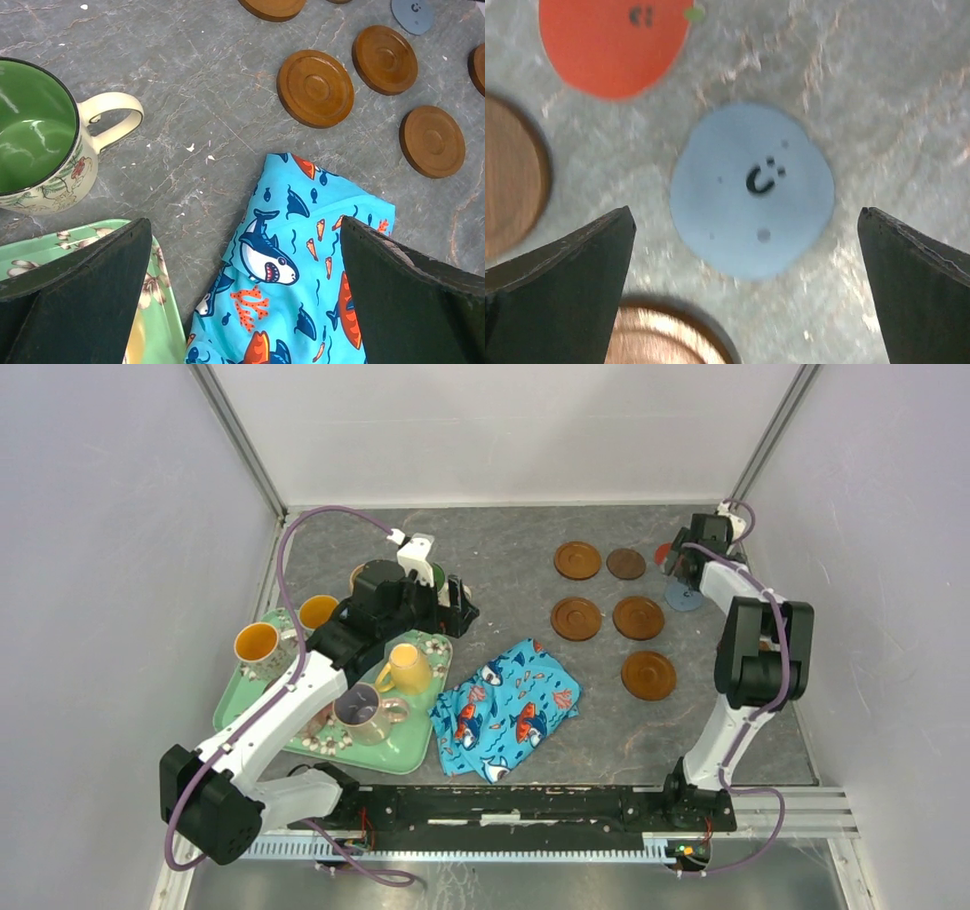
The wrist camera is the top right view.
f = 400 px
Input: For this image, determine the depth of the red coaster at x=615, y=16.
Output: Its depth is about 19.9 cm.
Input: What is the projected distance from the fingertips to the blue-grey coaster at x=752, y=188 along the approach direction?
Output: Something like 4.1 cm.
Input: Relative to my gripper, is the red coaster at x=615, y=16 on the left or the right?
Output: I'm going with left.
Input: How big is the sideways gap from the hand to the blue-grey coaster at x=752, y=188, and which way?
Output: Estimate: 0.4 cm right.
